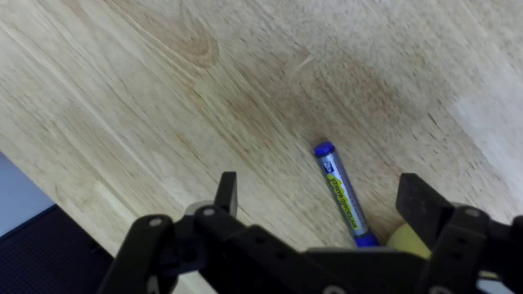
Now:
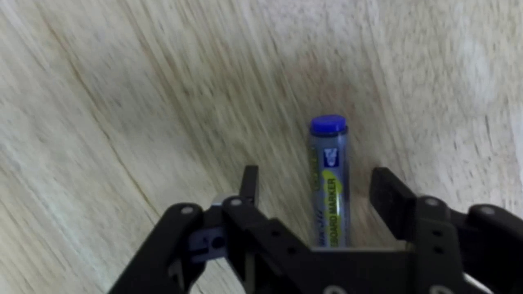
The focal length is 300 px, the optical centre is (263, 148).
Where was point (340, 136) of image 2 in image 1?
[330, 154]
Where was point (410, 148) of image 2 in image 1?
[384, 147]
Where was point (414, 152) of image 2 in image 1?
[388, 148]
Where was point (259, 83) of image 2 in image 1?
[281, 136]
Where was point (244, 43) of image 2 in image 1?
[267, 118]
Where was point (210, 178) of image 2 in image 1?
[271, 191]
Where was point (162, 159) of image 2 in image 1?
[244, 186]
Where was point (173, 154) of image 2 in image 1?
[249, 183]
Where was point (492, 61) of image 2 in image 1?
[418, 82]
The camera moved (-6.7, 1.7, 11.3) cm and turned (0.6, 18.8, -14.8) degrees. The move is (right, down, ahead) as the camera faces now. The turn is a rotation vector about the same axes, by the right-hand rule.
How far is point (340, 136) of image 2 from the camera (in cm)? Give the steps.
Same point in image 1: (330, 154)
Lens distortion: small
With the camera's turn undone = (330, 154) rotated by (-0.6, -18.8, 14.8) degrees = (227, 161)
Parallax in x = 227 − 340 = -113 px
Pixels from centre = 227 − 263 = -36 px
Depth = (focal length × move right − pixels from centre × move ahead) ÷ parallax = (300 × (-6.7) − (-36) × 11.3) ÷ (-113) = (-2010 − (-406.8)) ÷ (-113) = -1603.2 ÷ (-113) = 14.2 cm
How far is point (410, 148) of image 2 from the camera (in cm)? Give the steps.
Same point in image 1: (384, 147)
Lens distortion: small
With the camera's turn undone = (384, 147) rotated by (-0.6, -18.8, 14.8) degrees = (277, 167)
Parallax in x = 277 − 410 = -133 px
Pixels from centre = 277 − 263 = 14 px
Depth = (focal length × move right − pixels from centre × move ahead) ÷ parallax = (300 × (-6.7) − 14 × 11.3) ÷ (-133) = (-2010 − 158.2) ÷ (-133) = -2168.2 ÷ (-133) = 16.3 cm
